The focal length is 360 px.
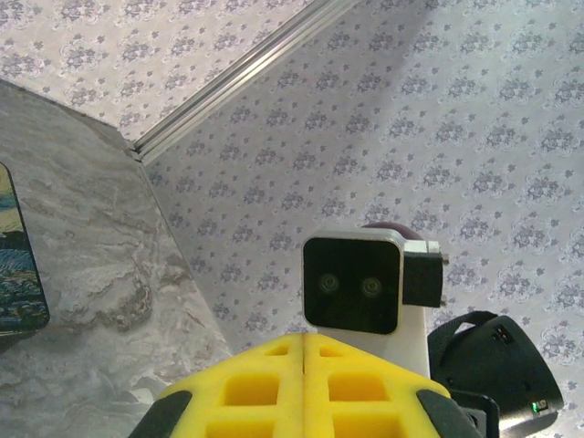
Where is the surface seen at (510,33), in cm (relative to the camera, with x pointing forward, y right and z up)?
(65.5, 39.6, 34.5)

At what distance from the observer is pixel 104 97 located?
2.209ft

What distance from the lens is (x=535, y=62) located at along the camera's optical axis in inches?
25.13

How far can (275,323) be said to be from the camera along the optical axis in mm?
728

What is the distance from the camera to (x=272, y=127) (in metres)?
0.773

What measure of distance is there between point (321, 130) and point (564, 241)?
479mm

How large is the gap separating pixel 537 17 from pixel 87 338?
0.882 metres

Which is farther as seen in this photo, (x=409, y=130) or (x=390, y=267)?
(x=409, y=130)

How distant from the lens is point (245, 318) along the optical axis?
74.7 centimetres

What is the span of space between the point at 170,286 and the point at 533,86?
0.731 metres

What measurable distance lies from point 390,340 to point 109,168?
2.135 feet

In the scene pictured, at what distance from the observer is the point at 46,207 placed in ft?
1.556

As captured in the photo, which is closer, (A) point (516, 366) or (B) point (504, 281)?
(A) point (516, 366)

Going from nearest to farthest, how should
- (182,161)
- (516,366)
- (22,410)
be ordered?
(516,366) → (22,410) → (182,161)

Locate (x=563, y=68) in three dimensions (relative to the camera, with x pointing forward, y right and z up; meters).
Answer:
(0.624, 0.471, 0.266)

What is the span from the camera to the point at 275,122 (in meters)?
0.772

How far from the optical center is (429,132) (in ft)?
2.228

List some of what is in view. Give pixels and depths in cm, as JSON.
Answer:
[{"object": "table", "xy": [99, 210], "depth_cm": 56.4}]
